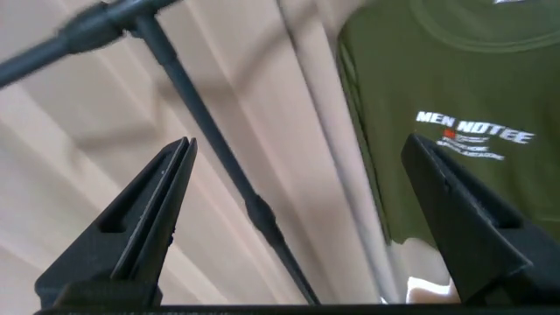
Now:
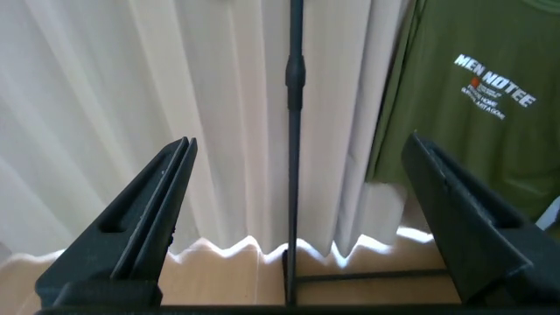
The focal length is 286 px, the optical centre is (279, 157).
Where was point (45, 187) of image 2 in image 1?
out of view
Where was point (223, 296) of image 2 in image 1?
out of view
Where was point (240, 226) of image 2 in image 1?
out of view
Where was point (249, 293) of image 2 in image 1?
out of view
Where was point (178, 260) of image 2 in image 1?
out of view
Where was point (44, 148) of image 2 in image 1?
out of view
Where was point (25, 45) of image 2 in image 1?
out of view
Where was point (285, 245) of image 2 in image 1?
out of view
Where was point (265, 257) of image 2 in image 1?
out of view
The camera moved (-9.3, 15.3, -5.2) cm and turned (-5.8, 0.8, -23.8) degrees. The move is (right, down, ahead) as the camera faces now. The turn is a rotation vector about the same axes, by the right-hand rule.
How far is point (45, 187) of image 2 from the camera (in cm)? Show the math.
In image 1: out of view, so can't triangulate
Depth by eye ~ 94.8 cm
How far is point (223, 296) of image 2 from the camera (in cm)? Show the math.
In image 1: out of view, so can't triangulate
Depth by eye ~ 109.4 cm
